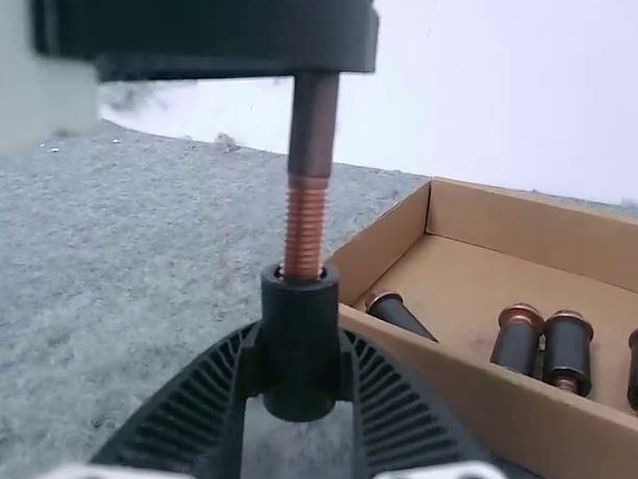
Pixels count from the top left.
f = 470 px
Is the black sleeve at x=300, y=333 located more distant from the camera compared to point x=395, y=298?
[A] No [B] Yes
A
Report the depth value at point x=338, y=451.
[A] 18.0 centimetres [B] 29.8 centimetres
A
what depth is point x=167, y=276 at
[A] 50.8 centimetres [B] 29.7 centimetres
B
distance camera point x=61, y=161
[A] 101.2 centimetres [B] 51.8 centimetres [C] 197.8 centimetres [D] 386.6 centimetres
B
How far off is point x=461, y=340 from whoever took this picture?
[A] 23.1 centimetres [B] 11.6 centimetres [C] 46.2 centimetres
A
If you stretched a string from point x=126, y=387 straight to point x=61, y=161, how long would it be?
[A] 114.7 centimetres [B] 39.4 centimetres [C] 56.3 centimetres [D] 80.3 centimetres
B
